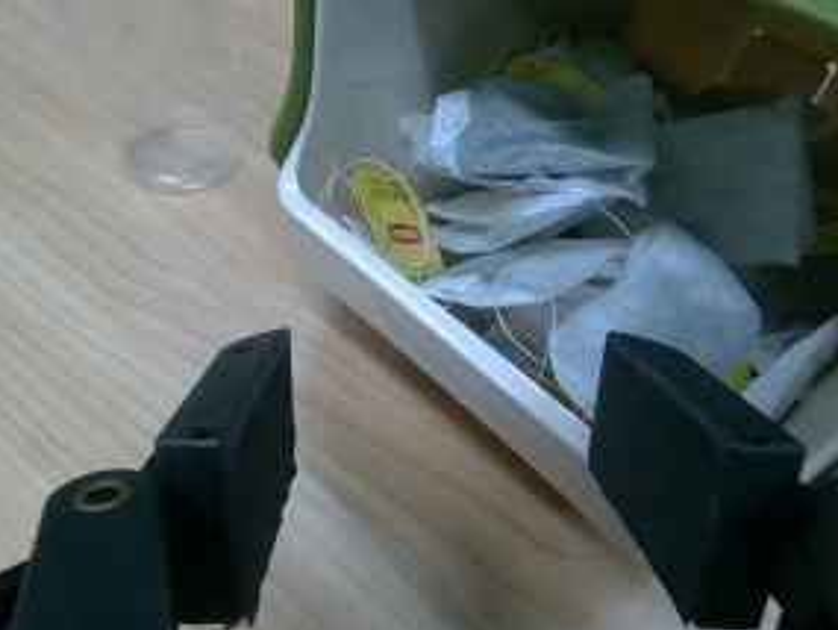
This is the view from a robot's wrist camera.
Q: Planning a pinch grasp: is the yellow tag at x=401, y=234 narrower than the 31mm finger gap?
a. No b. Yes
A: b
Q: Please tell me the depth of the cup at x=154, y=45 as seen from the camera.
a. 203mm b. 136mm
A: a
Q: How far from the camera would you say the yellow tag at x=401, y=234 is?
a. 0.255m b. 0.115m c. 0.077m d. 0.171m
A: d
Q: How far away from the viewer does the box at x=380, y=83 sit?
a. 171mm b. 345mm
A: a
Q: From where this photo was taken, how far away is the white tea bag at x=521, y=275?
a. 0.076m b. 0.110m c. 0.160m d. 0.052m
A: c
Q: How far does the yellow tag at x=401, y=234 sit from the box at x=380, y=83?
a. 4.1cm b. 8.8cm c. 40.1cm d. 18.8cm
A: a
